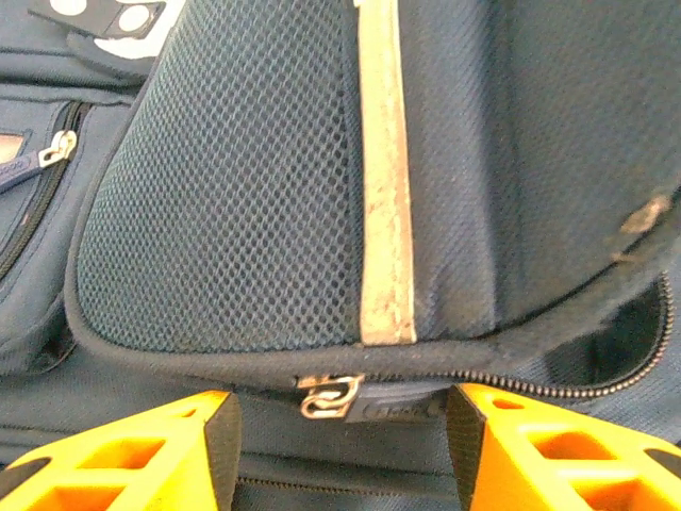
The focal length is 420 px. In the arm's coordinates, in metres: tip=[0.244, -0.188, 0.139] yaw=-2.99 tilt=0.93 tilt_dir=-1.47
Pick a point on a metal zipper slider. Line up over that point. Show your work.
Metal zipper slider: at (19, 169)
Where the gripper would land: (339, 404)
Error right in the image ≈ -0.132 m
Error up in the image ≈ 0.097 m
Image right, in the arm's axes = (cos(yaw), sin(yaw)) = (cos(-2.99), sin(-2.99)) = (-0.989, -0.151)
Image up, in the arm's axes = (-sin(yaw), cos(yaw)) = (0.151, -0.989)
Move = error right × image right + error up × image up = -0.132 × (-0.989, -0.151) + 0.097 × (0.151, -0.989) = (0.145, -0.076) m
New position = tip + move = (0.244, -0.188) + (0.145, -0.076) = (0.389, -0.264) m
Length of the move = √(0.145² + (-0.076)²) = 0.164 m
Lined up already (within 0.02 m)? 0.164 ≥ 0.02, so no
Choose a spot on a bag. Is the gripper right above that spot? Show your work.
Bag: at (381, 191)
Where the gripper would land: (339, 404)
Error right in the image ≈ 0.005 m
Error up in the image ≈ 0.032 m
Image right, in the arm's axes = (cos(yaw), sin(yaw)) = (cos(-2.99), sin(-2.99)) = (-0.989, -0.151)
Image up, in the arm's axes = (-sin(yaw), cos(yaw)) = (0.151, -0.989)
Move = error right × image right + error up × image up = 0.005 × (-0.989, -0.151) + 0.032 × (0.151, -0.989) = (0.000, -0.032) m
New position = tip + move = (0.244, -0.188) + (0.000, -0.032) = (0.244, -0.220) m
Length of the move = √(0.000² + (-0.032)²) = 0.032 m
Lined up (within 0.02 m)? 0.032 ≥ 0.02, so no
